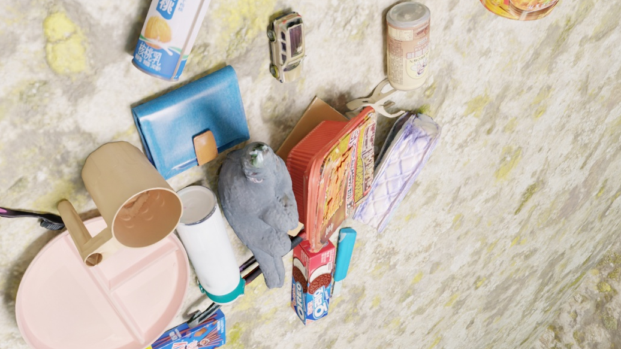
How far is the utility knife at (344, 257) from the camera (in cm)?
109.2
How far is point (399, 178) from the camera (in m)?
0.874
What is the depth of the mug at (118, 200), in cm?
62.6
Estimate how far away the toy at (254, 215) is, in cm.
73.0
